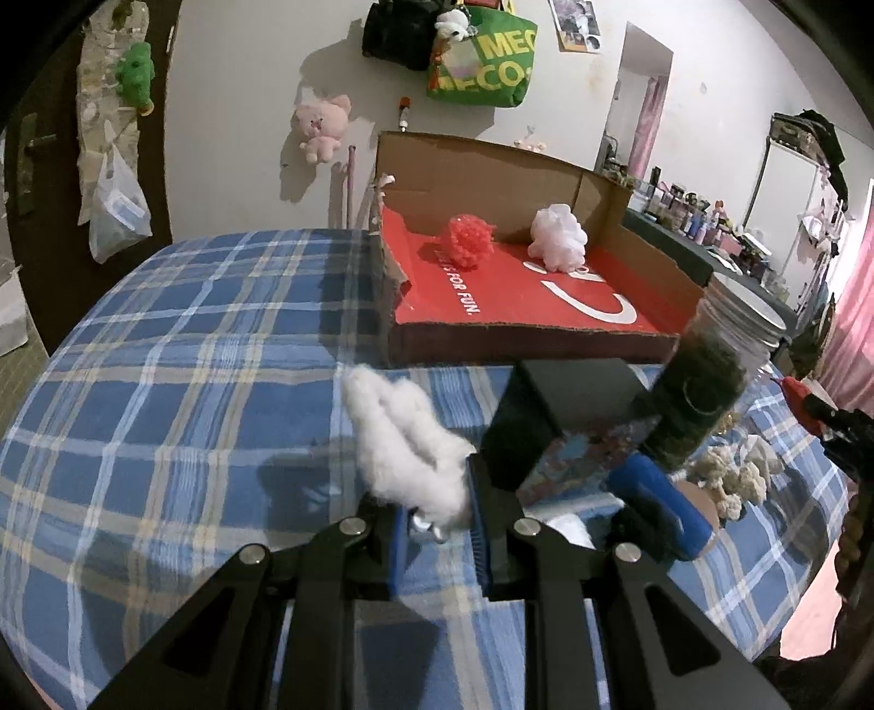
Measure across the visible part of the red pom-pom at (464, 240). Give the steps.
Physical span ~ 5.4 cm
Edge pixels: (445, 231), (492, 255)
Span in the image = sqrt((492 - 445)**2 + (255 - 231)**2) = 53 px
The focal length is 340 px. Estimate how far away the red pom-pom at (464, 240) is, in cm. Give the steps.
Distance = focal length * physical span / span in the image = 340 * 5.4 / 53 = 34.6 cm
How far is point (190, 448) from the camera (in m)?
0.145
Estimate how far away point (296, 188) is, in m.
1.019
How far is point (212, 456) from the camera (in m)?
0.145
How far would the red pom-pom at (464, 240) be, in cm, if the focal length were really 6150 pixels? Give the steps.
Distance = focal length * physical span / span in the image = 6150 * 5.4 / 53 = 626.6 cm
